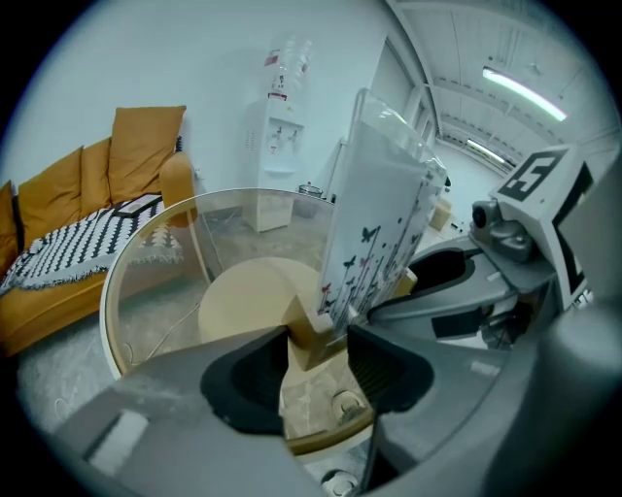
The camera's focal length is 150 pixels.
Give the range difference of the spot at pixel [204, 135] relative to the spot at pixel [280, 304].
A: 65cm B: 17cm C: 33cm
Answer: B
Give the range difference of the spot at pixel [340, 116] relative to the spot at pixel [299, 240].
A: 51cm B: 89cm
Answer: A
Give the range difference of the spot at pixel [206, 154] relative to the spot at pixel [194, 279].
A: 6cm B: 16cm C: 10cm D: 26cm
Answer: D
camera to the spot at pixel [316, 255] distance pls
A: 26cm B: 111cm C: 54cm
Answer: C
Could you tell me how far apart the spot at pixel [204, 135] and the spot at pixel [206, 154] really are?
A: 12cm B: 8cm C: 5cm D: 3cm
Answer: A
